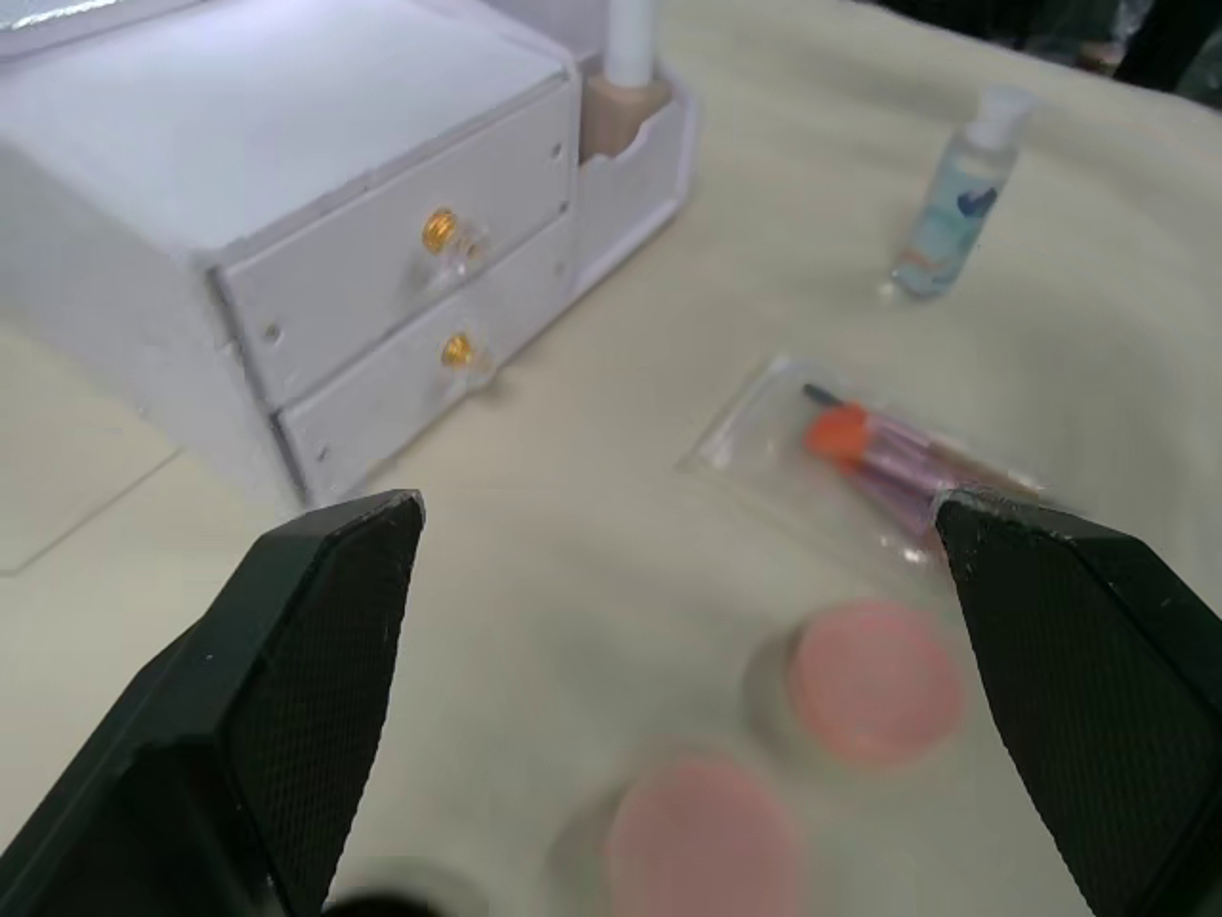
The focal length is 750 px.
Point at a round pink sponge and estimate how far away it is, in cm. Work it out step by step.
Pixel: (875, 688)
Edge pixels: (835, 609), (910, 760)
Apparent span = √((910 - 835)² + (760 - 609)²) = 169 px
True span ≈ 5.7 cm
Distance from the camera = focal length × true span / apparent span = 750 × 5.7 / 169 = 25.3 cm
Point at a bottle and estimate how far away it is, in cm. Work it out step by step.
Pixel: (982, 151)
Edge pixels: (911, 295), (1015, 88)
Apparent span = √((1015 - 911)² + (295 - 88)²) = 232 px
True span ≈ 11.0 cm
Distance from the camera = focal length × true span / apparent span = 750 × 11.0 / 232 = 35.6 cm
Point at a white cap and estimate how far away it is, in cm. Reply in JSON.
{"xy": [1007, 106], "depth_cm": 33.6}
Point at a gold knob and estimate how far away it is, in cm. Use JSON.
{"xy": [440, 230], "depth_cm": 24.6}
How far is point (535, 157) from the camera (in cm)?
27.7
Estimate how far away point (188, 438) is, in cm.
29.6
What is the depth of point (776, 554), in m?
0.300
